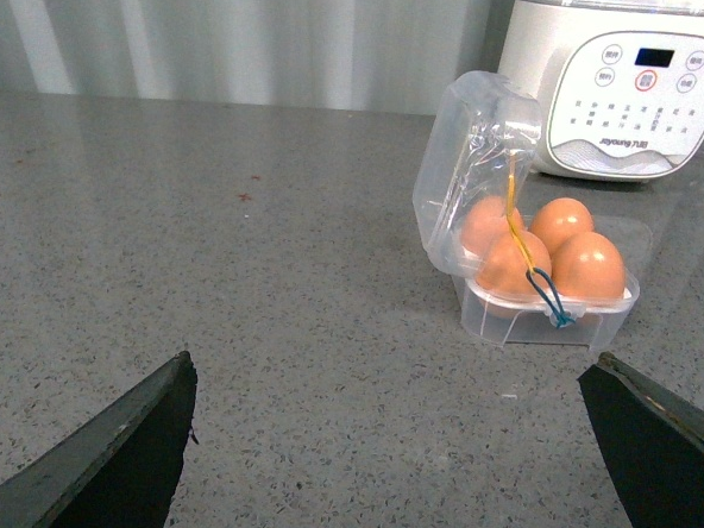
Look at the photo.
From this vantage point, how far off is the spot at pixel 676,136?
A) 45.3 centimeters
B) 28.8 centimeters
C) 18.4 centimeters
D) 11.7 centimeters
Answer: A) 45.3 centimeters
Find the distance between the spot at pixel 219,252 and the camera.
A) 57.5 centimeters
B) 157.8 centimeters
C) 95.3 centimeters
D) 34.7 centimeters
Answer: D) 34.7 centimeters
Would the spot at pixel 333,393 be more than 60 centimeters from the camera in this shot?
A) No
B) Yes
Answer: A) No
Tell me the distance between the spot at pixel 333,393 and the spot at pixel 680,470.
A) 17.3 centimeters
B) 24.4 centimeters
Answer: A) 17.3 centimeters
